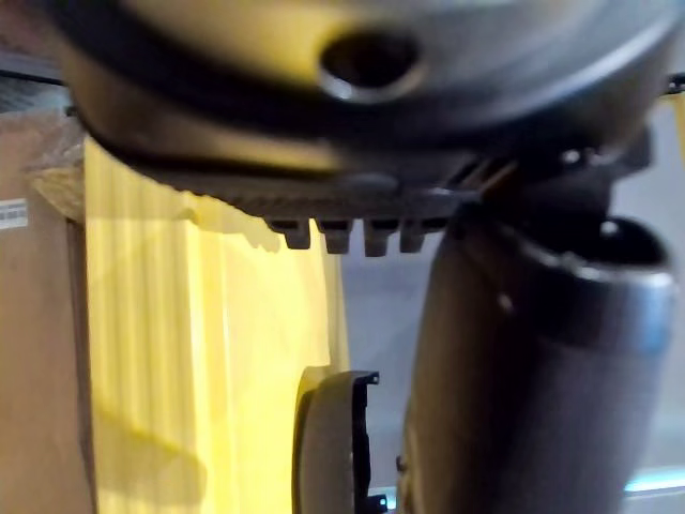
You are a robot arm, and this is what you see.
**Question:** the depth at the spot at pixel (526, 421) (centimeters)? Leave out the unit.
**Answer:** 5.0

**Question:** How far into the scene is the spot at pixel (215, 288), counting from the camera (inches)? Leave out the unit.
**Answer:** 5.0

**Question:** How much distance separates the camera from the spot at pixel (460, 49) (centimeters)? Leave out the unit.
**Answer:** 4.1

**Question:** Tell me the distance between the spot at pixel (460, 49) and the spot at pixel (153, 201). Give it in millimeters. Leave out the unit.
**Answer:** 116

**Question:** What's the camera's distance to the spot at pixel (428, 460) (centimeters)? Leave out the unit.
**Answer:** 6.9

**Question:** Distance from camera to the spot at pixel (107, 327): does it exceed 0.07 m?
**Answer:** yes

